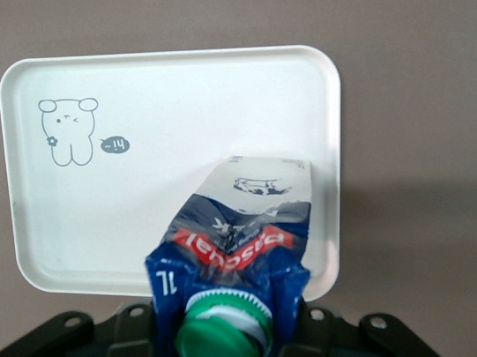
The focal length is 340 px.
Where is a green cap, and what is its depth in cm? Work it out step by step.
Location: (224, 336)
Endpoints: (179, 330), (271, 330)
Apparent size = 271 - 179 = 92 px
Real size: about 2.7 cm
Depth = focal length * real size / apparent size = 340 * 2.7 / 92 = 10.0 cm
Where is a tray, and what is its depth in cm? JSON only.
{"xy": [100, 175], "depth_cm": 32.0}
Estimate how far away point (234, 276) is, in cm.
10.8
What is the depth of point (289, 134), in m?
0.290
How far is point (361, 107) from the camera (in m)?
0.288
